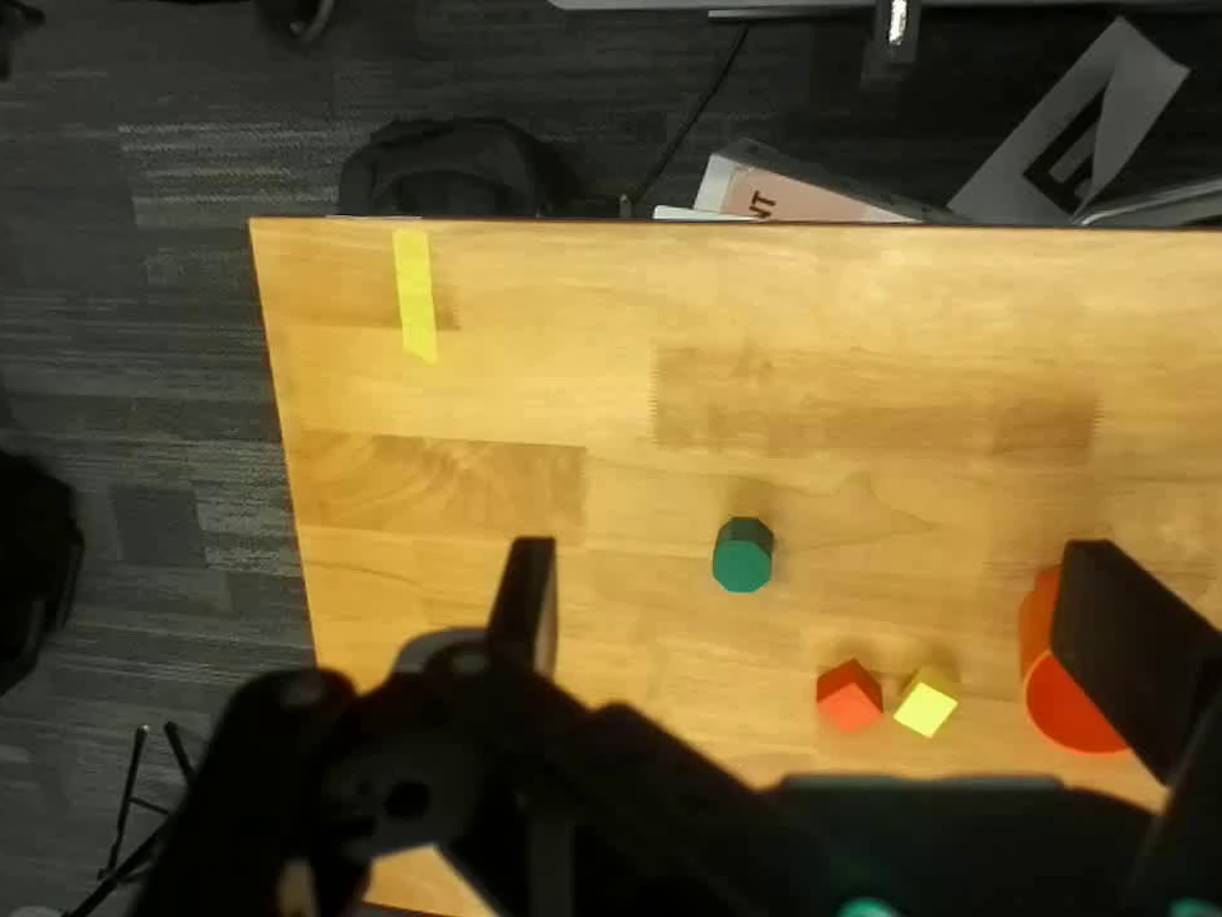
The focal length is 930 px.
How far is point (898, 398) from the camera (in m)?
0.58
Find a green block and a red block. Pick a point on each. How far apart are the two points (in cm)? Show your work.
Green block: pixel (742, 561), depth ≈ 59.5 cm
Red block: pixel (849, 696), depth ≈ 62.8 cm
Offset in the image plane ≈ 12.1 cm
Depth offset = 62.8 − 59.5 = 3.3 cm
Total distance = √(offset in the image plane² + depth offset²) = √(12.1² + 3.3²) = 12.5 cm
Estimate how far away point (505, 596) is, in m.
0.13
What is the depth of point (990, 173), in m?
1.19
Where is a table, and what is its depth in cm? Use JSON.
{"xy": [880, 406], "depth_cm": 58.4}
